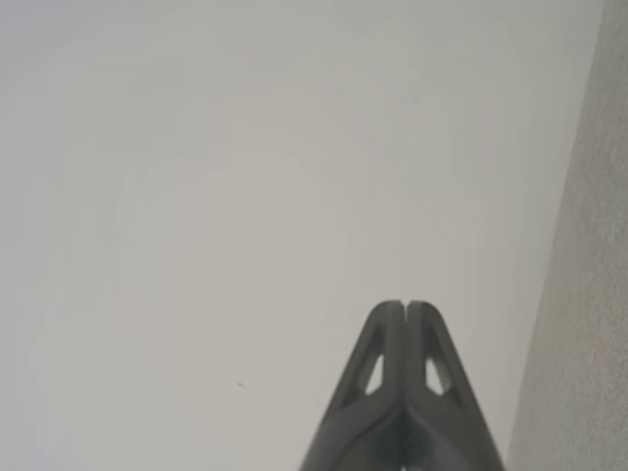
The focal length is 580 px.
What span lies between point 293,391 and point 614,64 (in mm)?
529

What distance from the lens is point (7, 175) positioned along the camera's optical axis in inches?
23.01

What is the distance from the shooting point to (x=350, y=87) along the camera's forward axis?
21.40 inches

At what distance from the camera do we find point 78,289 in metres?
0.648

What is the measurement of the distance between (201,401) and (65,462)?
20.1cm

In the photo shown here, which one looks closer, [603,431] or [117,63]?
[603,431]

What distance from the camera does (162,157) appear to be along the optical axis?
576 mm

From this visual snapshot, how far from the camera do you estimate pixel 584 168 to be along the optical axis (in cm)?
34.1

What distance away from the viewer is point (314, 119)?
558 millimetres

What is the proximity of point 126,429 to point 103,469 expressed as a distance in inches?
3.18

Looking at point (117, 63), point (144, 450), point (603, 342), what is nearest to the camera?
point (603, 342)

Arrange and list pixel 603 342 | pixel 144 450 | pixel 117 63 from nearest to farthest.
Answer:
pixel 603 342, pixel 117 63, pixel 144 450

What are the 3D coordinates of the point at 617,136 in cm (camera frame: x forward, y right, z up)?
(28.5, 15.8, 5.1)

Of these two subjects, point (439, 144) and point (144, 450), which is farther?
point (144, 450)

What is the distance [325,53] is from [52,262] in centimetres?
34.7

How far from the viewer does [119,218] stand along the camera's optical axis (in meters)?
0.607

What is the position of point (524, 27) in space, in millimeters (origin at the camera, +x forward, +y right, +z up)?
(505, 190, 188)

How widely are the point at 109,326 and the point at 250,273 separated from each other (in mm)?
169

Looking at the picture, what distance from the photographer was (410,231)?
0.608m

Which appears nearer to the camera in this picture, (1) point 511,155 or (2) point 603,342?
(2) point 603,342

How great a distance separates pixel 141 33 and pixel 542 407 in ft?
1.468

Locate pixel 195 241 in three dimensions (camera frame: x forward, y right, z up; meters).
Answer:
(0.619, -0.118, -0.006)

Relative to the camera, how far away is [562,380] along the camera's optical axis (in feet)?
1.216
